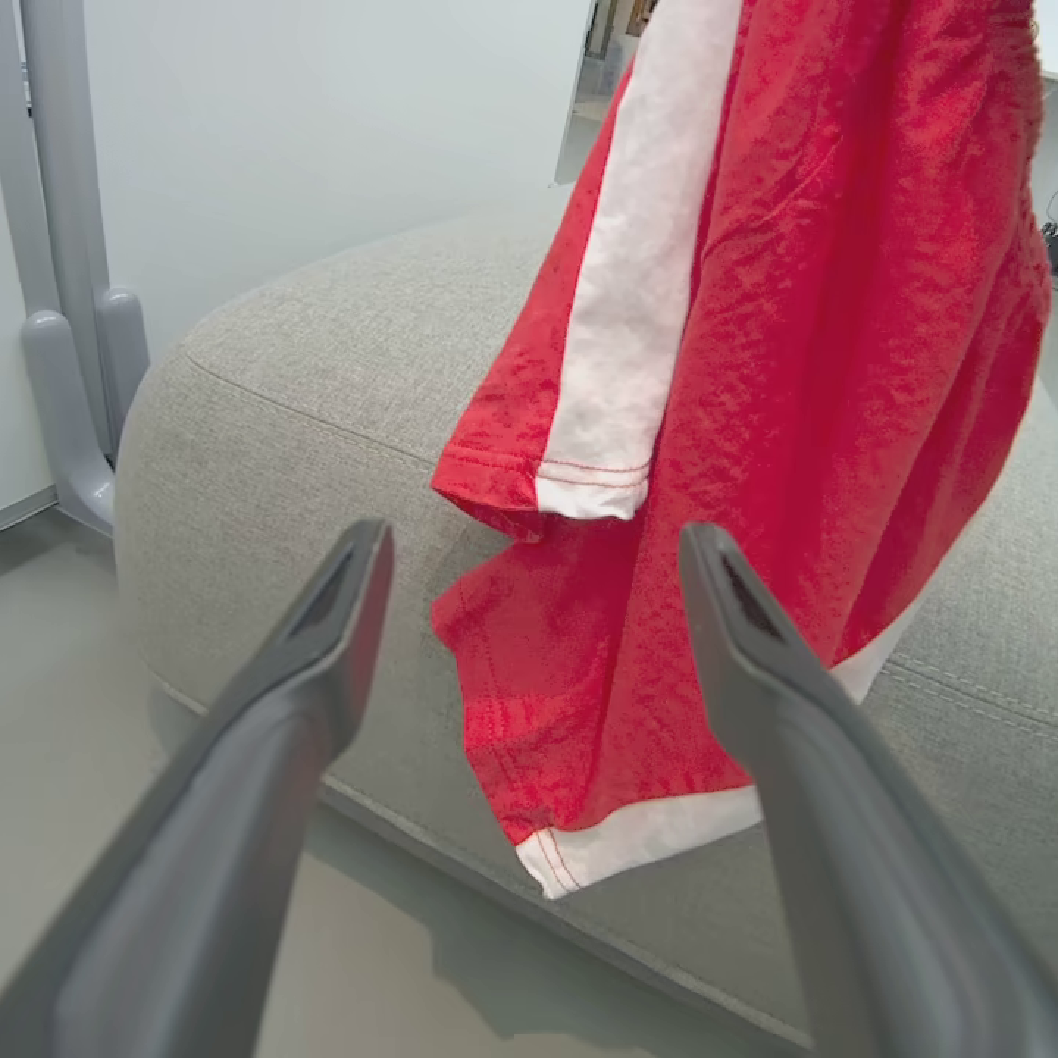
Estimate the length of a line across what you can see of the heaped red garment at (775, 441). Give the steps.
Actual size ≈ 15.6 cm
Endpoints: (521, 319), (960, 530)
Size in the image = √((960 − 521)² + (530 − 319)²) = 487 px
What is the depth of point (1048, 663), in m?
0.281
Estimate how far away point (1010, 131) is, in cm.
17.4
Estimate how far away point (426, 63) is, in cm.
88.1
